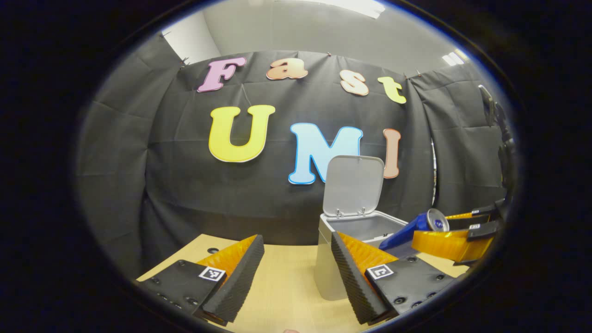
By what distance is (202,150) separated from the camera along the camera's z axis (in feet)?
1.994

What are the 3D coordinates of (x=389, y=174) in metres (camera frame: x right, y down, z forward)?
(0.490, 0.020, 0.655)

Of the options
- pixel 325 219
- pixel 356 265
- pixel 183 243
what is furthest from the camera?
pixel 183 243

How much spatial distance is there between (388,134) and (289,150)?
537 millimetres

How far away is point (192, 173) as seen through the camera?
60.1 cm

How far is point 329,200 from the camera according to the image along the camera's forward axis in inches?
15.72

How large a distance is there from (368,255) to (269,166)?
581 millimetres

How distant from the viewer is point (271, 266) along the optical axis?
44.6 cm

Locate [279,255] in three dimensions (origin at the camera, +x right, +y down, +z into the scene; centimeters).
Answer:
(-6.5, 40.6, 53.3)

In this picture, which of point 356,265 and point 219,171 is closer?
point 356,265

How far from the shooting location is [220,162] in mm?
615

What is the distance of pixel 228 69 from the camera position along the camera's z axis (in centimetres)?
62.0

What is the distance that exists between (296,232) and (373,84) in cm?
106.1

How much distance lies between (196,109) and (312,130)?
25.06 inches

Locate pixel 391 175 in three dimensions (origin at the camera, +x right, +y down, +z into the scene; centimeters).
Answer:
(50.4, 2.8, 65.6)

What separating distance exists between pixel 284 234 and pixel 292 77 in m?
0.927

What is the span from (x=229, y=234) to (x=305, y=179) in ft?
1.598

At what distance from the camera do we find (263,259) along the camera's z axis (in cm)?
49.1

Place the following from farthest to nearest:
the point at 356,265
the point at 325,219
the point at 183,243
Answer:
the point at 183,243 → the point at 325,219 → the point at 356,265

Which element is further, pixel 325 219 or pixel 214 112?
pixel 214 112

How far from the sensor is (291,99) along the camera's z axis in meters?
0.651

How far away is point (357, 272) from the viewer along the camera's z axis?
0.215 ft
